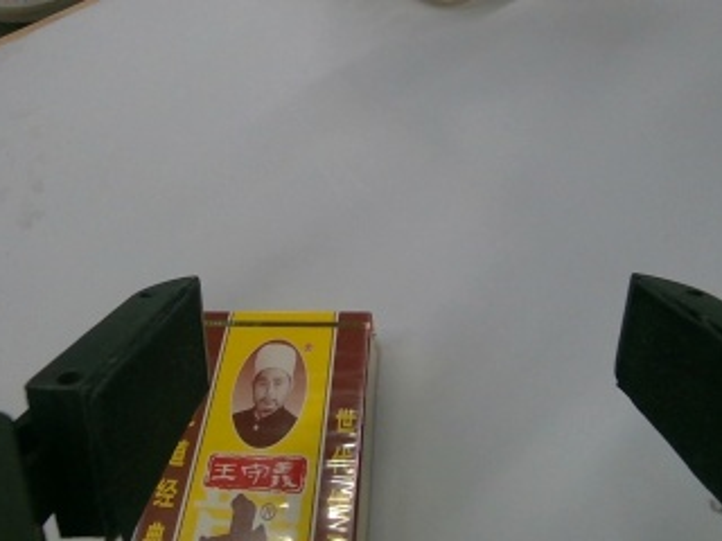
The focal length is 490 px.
Distance of the spot at pixel x=436, y=215 from the lens?
Options: 4.9 in | 8.0 in
8.0 in
Distance of the spot at pixel x=28, y=339 from the lens?
Options: 7.7 in | 1.5 in | 2.5 in | 4.4 in
7.7 in
Distance of the spot at pixel x=57, y=397 from the lens?
Options: 4.4 in | 1.3 in | 8.3 in | 2.4 in
2.4 in
Distance of the spot at pixel x=522, y=264 from the lens?
Options: 7.3 in | 13.9 in
7.3 in
